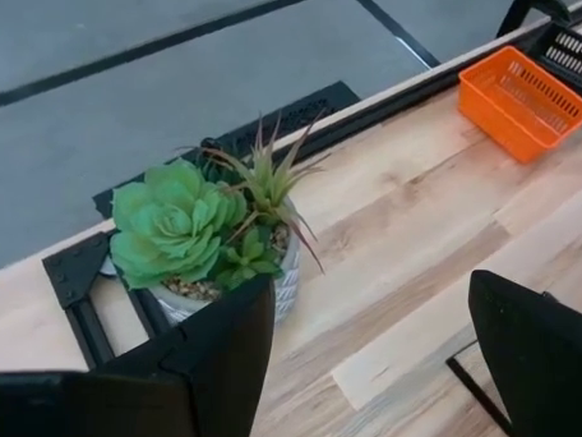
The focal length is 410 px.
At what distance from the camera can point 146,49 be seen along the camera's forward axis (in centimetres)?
186.6

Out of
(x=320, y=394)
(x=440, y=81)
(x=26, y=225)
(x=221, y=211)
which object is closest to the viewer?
(x=221, y=211)

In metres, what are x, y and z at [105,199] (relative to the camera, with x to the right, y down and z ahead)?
(-0.341, -0.034, 0.805)

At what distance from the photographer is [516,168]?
0.52 metres

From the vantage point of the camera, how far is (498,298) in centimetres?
8.6

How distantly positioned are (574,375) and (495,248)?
44.2cm

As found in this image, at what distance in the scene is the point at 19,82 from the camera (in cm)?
176.2

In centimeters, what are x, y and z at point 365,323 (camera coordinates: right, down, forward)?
(7.8, 10.9, 42.1)

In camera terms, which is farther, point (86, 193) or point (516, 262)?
point (86, 193)

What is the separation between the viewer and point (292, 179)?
1.014 feet

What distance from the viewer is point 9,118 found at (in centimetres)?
167.3

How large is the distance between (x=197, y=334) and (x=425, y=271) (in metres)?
0.41

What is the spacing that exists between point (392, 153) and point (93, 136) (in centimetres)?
142.3

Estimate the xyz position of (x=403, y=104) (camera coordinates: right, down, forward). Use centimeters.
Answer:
(15.6, -15.7, 55.5)

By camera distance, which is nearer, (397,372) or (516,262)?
(397,372)

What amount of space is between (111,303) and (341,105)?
674 mm

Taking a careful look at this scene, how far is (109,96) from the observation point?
1729mm

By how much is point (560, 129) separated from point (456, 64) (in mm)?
176

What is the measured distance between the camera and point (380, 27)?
196.0 cm

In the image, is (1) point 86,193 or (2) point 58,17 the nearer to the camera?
(1) point 86,193

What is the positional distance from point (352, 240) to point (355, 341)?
4.46 inches

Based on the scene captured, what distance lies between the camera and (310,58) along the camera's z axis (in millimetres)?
1847

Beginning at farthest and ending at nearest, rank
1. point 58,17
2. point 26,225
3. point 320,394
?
point 58,17, point 26,225, point 320,394
